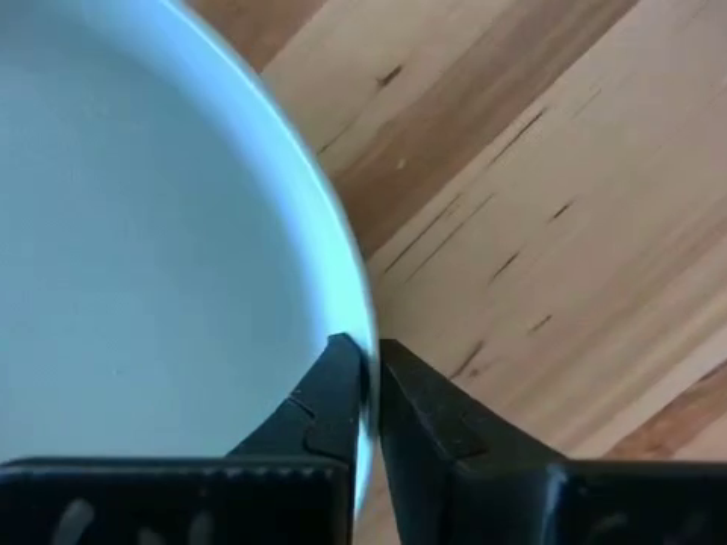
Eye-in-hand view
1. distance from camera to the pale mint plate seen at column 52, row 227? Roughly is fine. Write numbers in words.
Ten centimetres.
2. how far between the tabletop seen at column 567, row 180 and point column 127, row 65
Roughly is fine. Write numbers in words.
Ten centimetres.
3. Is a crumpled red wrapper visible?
No.
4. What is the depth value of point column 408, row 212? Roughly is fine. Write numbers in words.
Eleven centimetres.
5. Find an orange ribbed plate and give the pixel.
No orange ribbed plate in this image.
